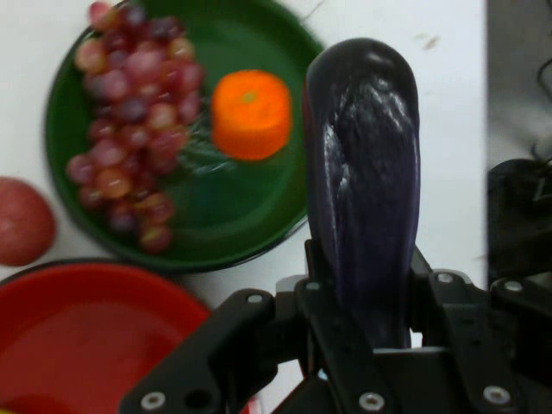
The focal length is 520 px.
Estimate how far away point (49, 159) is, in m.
0.377
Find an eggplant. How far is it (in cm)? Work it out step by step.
Location: (360, 116)
Opposite edges: (308, 195), (419, 192)
Size in the image = √((419 - 308)² + (195 - 192)²) = 111 px
Real size ≈ 3.5 cm
Distance = focal length × real size / size in the image = 520 × 3.5 / 111 = 16.4 cm
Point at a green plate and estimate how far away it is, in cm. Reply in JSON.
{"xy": [238, 207], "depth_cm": 39.7}
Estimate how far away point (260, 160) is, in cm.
40.5
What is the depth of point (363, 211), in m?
0.164
